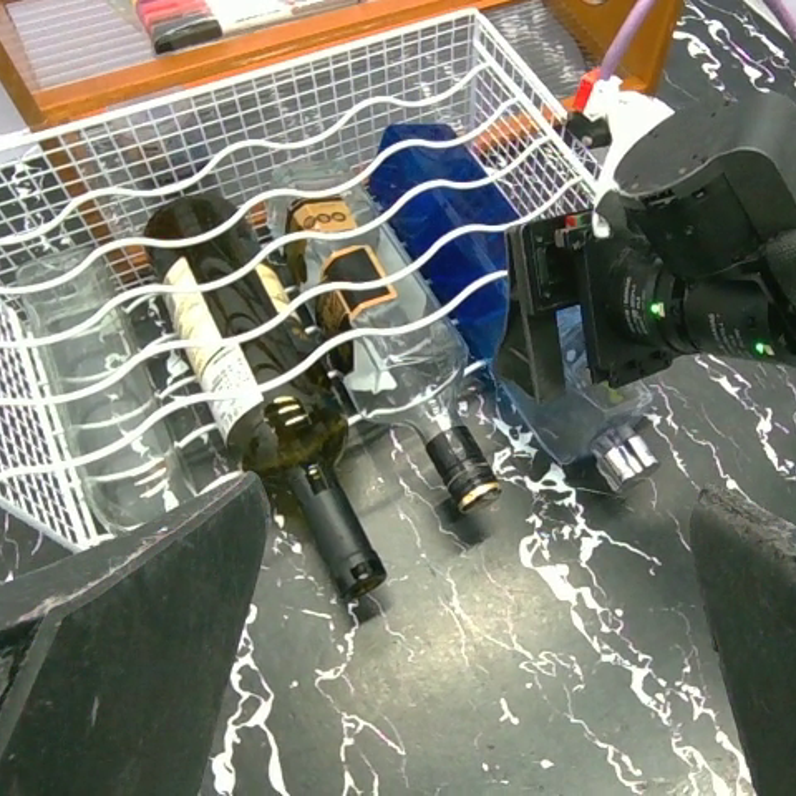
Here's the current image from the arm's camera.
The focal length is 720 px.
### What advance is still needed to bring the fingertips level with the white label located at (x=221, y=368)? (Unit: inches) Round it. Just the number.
8

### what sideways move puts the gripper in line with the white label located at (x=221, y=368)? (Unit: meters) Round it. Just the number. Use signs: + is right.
-0.15

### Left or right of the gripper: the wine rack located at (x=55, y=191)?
left

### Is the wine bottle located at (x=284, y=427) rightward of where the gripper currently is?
No

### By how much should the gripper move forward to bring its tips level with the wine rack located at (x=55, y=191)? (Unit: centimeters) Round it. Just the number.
30

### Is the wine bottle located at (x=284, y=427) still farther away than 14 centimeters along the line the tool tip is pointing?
Yes

